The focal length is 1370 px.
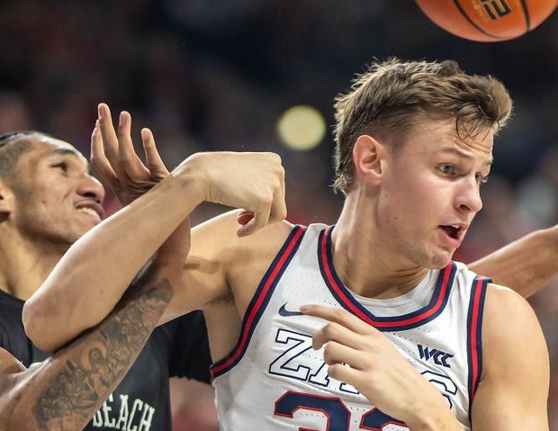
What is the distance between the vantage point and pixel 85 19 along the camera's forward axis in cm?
1417

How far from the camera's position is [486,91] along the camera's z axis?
10.5ft

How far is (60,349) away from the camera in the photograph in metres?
3.17

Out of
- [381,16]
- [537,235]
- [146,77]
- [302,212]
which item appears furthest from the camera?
[381,16]

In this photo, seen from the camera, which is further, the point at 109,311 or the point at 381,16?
the point at 381,16

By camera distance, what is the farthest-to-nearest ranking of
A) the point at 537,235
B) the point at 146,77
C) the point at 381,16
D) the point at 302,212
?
the point at 381,16 > the point at 146,77 > the point at 302,212 > the point at 537,235

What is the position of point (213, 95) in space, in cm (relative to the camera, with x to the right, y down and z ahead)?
(-65, -119, 1370)

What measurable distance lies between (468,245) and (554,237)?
7770mm

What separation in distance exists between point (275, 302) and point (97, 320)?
0.42m

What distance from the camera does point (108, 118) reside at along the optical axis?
3.24 metres

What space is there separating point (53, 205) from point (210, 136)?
9.21 m

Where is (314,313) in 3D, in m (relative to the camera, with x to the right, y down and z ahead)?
(0.07, 0.21, 2.85)

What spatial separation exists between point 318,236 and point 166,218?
0.50m

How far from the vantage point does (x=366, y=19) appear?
15973 millimetres

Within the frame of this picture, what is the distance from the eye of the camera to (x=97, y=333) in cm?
312

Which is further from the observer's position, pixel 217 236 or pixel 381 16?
pixel 381 16

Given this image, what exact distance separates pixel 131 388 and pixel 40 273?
459 millimetres

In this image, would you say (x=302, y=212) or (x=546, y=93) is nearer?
(x=302, y=212)

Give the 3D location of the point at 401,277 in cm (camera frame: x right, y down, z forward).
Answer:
(30, 15, 329)

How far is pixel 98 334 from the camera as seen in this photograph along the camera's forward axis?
312 cm

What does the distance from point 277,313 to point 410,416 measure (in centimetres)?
52

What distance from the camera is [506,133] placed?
14.6 m

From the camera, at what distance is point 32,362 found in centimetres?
373
